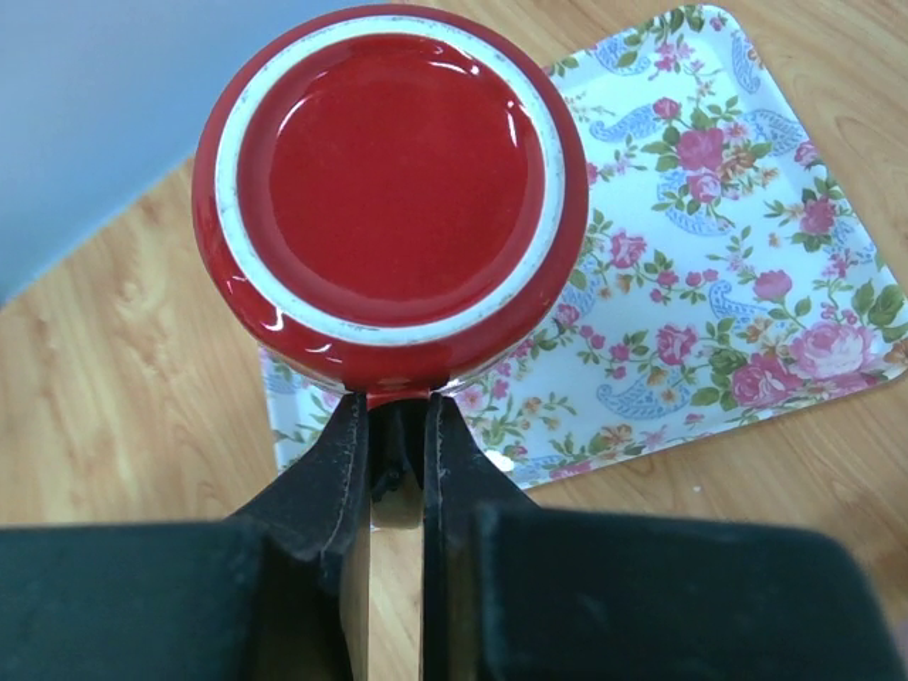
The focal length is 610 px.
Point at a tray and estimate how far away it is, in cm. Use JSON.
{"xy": [735, 318], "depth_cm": 27.9}
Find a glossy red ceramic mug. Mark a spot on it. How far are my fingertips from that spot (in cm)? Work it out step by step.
Where the fingertips would meet: at (372, 410), depth ~ 14.9 cm
Glossy red ceramic mug: at (392, 166), depth ~ 12.1 cm
Forward = object depth - fingertip depth = 12.1 - 14.9 = -2.8 cm
Right of the fingertips ~ 0.5 cm
Down from the fingertips ~ -5.2 cm
Total distance = sqrt(forward**2 + right**2 + down**2) = sqrt((-2.8)**2 + 0.5**2 + (-5.2)**2) = 5.9 cm
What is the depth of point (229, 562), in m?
0.033
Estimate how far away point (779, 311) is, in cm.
27.3
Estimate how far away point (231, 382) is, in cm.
37.4
